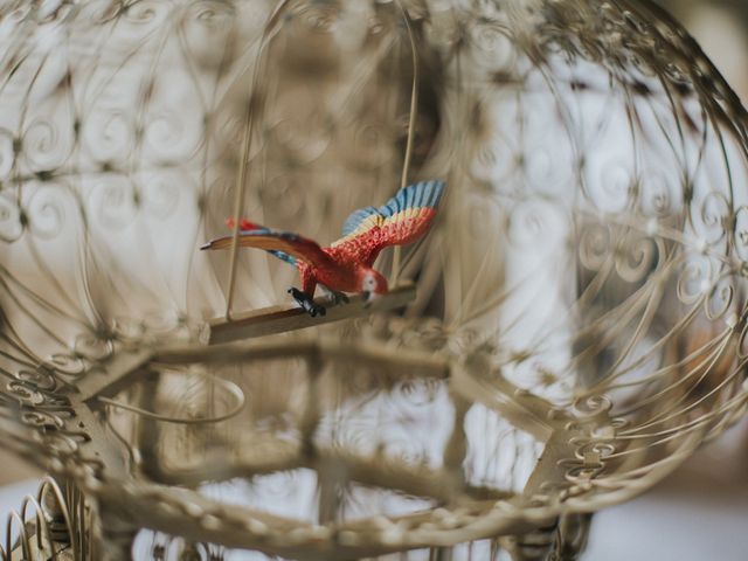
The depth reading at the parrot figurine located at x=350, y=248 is 58 cm.
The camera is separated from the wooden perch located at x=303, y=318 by 59 cm.
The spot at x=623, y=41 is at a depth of 67 cm.
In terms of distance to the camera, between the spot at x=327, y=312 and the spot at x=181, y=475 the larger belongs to the spot at x=181, y=475.
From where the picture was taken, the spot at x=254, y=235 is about 54 cm away.
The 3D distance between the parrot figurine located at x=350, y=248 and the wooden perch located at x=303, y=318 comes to 3 cm.
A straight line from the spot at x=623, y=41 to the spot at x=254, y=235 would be 23 cm long.
